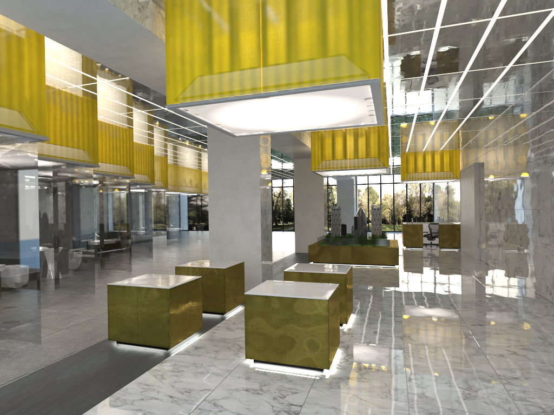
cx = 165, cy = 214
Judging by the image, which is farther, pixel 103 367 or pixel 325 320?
pixel 103 367

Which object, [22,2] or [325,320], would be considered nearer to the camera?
[22,2]

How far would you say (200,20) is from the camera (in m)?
7.04

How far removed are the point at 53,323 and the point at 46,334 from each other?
91 cm

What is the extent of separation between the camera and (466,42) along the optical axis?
9543mm

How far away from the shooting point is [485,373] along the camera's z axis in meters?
6.88

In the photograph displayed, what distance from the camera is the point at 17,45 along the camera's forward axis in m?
8.13

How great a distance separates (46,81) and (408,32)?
8.36 m

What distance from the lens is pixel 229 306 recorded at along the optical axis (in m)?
10.9

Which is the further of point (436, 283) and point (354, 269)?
point (354, 269)

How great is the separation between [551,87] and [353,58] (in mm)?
9280

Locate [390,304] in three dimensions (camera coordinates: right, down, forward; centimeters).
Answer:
(581, 232, 1191)

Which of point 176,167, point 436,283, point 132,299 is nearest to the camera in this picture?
point 132,299

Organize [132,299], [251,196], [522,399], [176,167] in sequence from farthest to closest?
[176,167] > [251,196] > [132,299] > [522,399]

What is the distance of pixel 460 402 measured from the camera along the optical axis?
5887mm

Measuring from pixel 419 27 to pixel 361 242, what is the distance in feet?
42.4

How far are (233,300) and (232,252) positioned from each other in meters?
2.80

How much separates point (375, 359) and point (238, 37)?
220 inches

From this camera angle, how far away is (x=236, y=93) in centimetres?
680

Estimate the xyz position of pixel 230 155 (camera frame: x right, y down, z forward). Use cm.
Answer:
(196, -177, 1380)

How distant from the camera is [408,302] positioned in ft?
39.6

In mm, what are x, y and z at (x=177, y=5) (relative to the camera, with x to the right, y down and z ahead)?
(205, -3272, 7207)

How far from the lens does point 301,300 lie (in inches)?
276
